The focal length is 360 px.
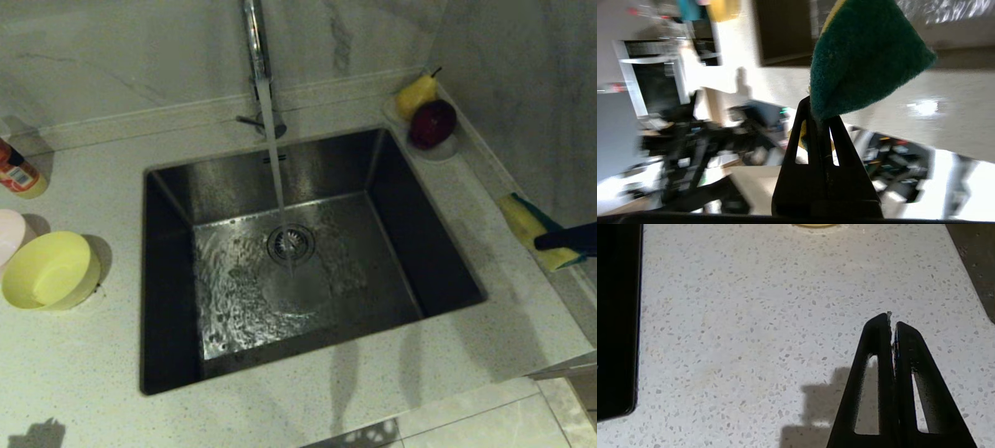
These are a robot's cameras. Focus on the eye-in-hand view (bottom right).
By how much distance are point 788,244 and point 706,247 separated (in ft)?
0.264

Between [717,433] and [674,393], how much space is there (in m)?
0.052

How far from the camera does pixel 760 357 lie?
0.306 metres

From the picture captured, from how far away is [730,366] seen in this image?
308mm

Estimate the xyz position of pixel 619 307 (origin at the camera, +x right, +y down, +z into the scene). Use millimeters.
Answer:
(-156, -25, 350)

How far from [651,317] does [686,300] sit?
0.034 m

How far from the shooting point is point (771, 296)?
32.9 cm

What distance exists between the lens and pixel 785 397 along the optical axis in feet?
0.937

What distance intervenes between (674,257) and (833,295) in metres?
0.162

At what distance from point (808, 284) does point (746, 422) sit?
0.131 meters

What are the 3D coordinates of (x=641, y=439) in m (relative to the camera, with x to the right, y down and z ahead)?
(-0.117, 0.080, 0.296)

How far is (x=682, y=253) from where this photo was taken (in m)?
0.370

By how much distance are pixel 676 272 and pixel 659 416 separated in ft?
0.449

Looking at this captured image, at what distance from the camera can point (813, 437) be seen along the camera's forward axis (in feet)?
0.872

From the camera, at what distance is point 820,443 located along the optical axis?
10.32 inches

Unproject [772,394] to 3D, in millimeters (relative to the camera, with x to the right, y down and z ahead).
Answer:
(-18, 46, 289)

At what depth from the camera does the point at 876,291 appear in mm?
311

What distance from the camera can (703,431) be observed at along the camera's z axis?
28.8 cm
